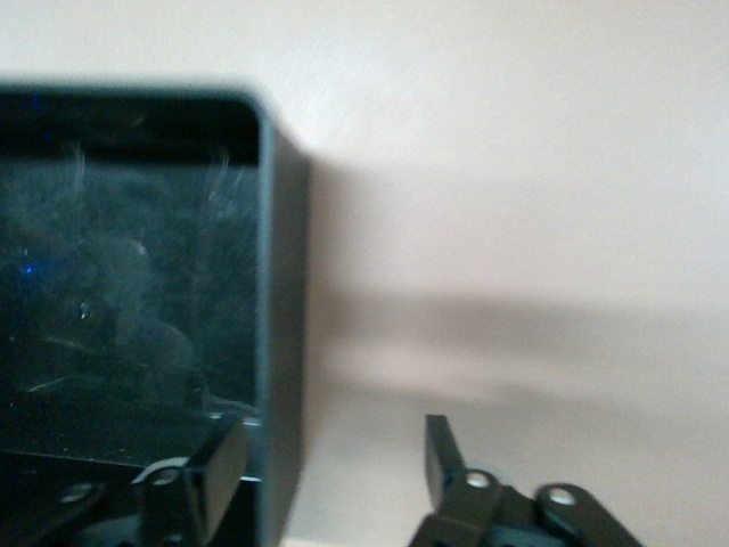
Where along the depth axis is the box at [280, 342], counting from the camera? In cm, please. 20.5 centimetres
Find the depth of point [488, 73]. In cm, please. 25.0 centimetres
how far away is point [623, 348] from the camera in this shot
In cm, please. 26.2 centimetres
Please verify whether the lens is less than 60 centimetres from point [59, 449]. Yes
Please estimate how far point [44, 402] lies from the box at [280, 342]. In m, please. 0.209 metres
